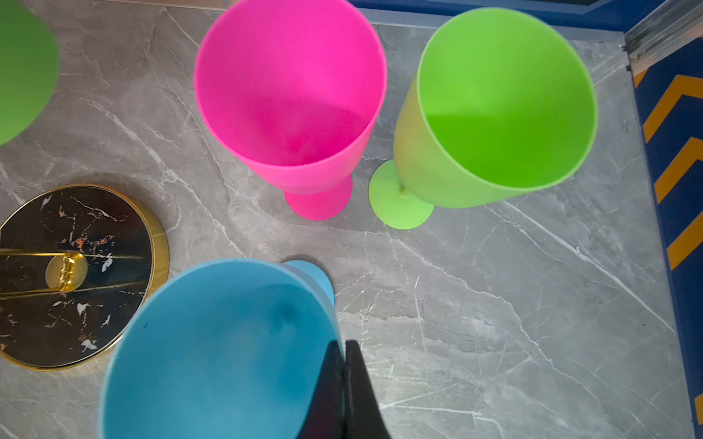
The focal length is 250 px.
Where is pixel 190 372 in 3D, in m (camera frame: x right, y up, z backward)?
(-0.068, -0.067, -0.110)

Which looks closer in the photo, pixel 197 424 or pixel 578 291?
pixel 197 424

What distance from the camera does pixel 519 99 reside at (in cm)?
14.5

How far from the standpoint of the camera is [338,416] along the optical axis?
62mm

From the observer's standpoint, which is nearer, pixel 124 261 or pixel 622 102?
pixel 124 261

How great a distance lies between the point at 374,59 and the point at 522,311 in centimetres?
27.6

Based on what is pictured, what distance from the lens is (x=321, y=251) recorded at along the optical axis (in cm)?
25.8

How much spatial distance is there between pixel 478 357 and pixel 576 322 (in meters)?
0.112

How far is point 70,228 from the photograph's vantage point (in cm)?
23.1

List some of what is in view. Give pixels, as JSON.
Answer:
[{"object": "green glass", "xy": [502, 103]}, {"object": "light blue wine glass", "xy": [213, 353]}, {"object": "pink glass", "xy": [290, 96]}]

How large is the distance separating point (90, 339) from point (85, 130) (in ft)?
0.674

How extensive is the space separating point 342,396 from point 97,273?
27.4 cm

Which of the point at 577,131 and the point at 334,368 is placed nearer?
the point at 334,368

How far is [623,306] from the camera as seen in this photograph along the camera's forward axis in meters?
0.262

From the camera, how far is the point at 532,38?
0.401 ft

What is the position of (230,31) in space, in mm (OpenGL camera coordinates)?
(-52, 78, -114)

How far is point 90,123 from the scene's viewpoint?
0.890ft

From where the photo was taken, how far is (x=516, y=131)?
152mm
